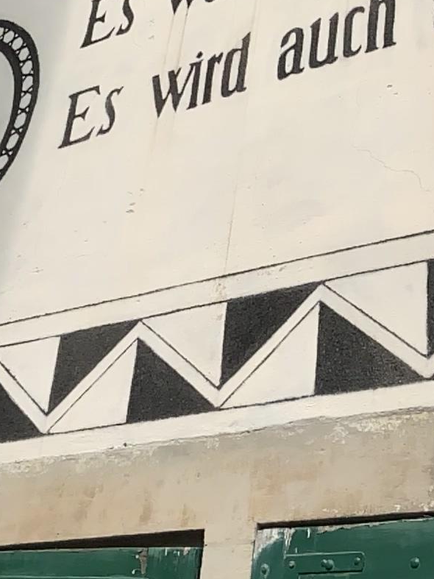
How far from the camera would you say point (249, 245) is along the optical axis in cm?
212

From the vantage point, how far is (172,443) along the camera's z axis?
2.05 m

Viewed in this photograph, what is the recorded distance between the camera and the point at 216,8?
245 cm

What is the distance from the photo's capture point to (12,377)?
237 cm

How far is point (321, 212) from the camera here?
204 centimetres

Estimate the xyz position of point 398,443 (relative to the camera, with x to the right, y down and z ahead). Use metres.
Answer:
(0.27, 0.23, 1.78)

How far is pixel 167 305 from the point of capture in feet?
7.18

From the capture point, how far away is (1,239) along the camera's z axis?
8.48ft

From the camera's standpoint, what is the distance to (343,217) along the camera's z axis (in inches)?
79.0

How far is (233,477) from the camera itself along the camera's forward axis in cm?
195
